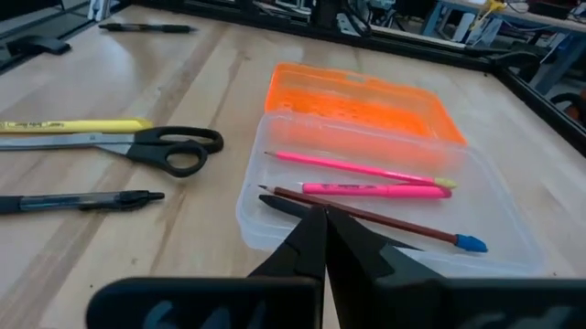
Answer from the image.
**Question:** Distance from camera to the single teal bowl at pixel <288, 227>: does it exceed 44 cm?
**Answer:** No single teal bowl in this image

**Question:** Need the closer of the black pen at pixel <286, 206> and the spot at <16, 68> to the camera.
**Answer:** The black pen at pixel <286, 206>

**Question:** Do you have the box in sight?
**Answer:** Yes

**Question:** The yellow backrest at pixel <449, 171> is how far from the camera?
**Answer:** Not in this picture

